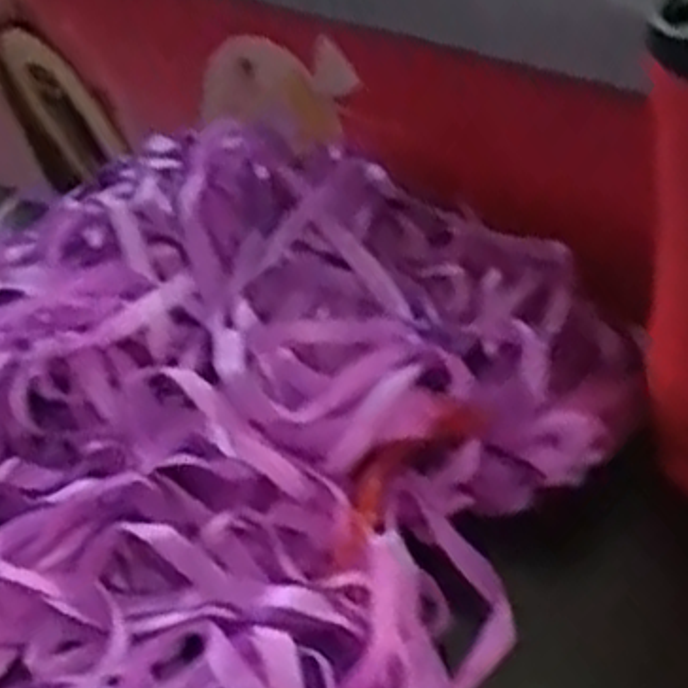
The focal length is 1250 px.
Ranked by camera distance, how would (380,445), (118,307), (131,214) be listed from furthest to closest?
1. (131,214)
2. (118,307)
3. (380,445)

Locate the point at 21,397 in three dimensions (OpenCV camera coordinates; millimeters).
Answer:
(-137, 23, 539)

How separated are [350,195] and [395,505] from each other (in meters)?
0.190

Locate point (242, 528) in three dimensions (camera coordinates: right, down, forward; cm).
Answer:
(-3.7, 6.8, 46.1)

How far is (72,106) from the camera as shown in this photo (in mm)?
997

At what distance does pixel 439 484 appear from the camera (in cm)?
46.8

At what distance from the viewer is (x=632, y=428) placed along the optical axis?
1.584 feet

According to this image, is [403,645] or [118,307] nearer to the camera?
[403,645]

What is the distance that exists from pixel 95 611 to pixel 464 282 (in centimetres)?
20.5

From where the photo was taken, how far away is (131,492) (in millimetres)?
475

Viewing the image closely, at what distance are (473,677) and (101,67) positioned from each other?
630 millimetres

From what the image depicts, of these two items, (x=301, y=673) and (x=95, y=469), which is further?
(x=95, y=469)

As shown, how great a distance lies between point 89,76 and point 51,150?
0.265m

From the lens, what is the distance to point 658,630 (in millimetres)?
506

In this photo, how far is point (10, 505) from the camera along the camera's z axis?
500 millimetres

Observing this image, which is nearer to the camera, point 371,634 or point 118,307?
point 371,634

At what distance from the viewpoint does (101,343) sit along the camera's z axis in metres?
0.520

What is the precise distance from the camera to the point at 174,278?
553mm

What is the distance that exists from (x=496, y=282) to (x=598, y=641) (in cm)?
15.7

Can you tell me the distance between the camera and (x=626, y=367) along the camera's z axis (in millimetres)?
499

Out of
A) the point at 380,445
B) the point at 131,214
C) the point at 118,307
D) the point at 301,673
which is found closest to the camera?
the point at 301,673

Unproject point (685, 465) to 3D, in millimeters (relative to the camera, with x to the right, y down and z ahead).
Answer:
(130, 46, 467)

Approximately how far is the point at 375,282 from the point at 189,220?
9.6 cm
